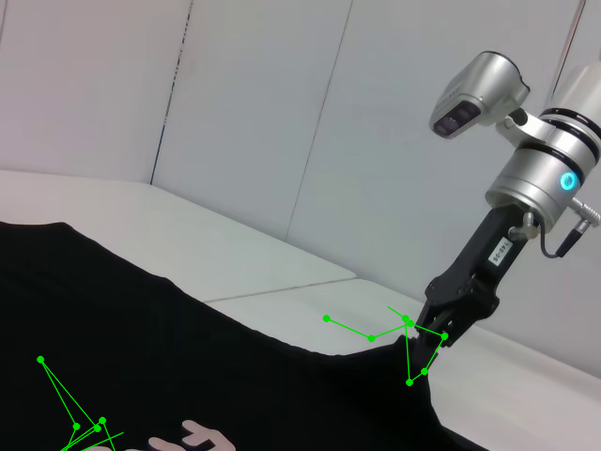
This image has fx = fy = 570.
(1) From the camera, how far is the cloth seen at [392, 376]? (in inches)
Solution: 20.4
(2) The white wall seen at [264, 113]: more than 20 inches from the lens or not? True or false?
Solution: True.
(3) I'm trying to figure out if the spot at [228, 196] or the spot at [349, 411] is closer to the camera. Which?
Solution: spot at [349, 411]
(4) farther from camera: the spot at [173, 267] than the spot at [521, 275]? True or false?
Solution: False.
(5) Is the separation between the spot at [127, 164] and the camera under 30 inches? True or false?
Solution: False.
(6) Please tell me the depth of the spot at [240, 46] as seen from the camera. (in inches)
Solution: 45.4
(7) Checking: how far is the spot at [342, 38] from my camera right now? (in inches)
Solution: 41.2
